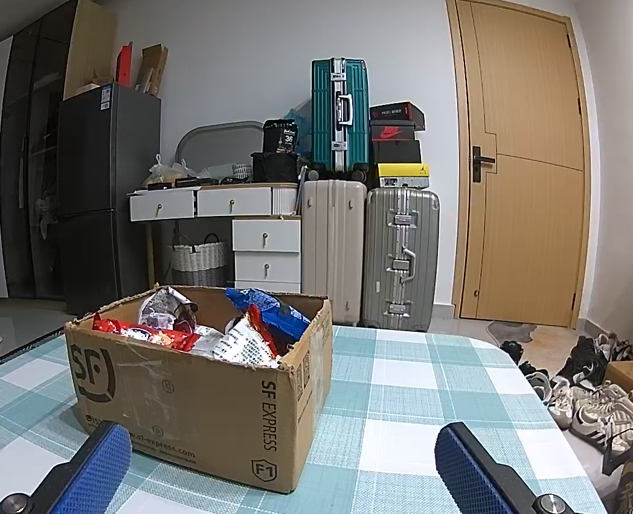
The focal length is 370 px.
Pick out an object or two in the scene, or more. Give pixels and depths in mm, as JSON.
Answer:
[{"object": "open cardboard box", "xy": [200, 394], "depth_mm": 212}]

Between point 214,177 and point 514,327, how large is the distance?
2002 millimetres

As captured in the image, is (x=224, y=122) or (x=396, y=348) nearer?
(x=396, y=348)

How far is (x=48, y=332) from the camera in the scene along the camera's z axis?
165.6 centimetres

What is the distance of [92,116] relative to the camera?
5.800ft

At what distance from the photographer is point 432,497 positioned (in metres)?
0.209

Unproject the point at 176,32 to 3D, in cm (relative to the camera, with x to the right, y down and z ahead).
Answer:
(-91.8, -164.9, 215.3)

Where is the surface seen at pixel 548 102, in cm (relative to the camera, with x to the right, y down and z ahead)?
(150.9, -107.2, 192.2)

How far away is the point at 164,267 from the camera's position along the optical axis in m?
2.106

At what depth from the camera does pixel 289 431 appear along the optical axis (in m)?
0.205

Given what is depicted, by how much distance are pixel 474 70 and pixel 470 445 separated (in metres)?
2.466

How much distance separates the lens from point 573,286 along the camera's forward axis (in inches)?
79.60

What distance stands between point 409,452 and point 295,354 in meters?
0.141

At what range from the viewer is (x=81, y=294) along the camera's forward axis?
196.9 centimetres

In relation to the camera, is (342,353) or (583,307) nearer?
(342,353)

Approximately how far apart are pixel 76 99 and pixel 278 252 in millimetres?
1592

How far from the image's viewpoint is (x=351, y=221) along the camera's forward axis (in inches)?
67.94

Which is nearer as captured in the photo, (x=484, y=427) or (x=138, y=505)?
(x=138, y=505)
